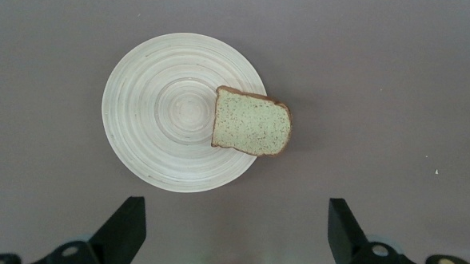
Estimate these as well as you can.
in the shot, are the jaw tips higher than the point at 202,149 Nope
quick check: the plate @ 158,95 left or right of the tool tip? Left
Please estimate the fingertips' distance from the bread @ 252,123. 387 mm
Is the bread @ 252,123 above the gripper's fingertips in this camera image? Yep
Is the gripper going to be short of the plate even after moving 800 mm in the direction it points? Nope
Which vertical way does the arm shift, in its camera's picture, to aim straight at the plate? Up
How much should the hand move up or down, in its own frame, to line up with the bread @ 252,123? 36 mm down
